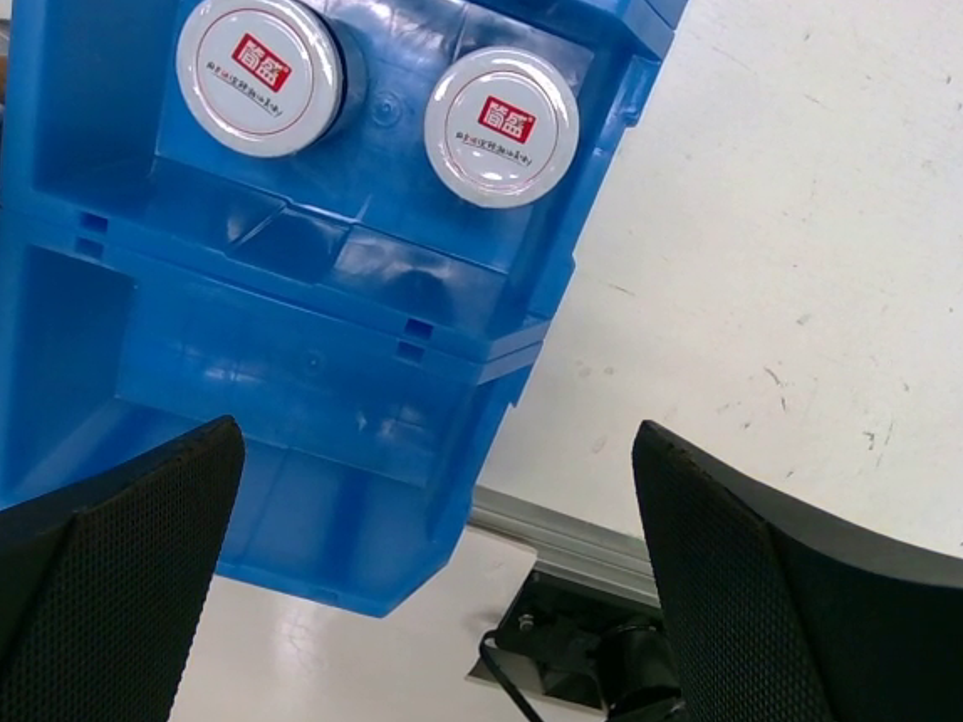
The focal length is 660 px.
Prompt: How far sideways must you move the gripper to be aligned with the white-capped bottles located at (257,69), in centimetres? Digits only. Count left as positive.
Response: 7.3

Prompt: What's the distance to the white-capped bottles located at (257,69) from the camera position, in centimetres? Digits only.
Response: 24.7

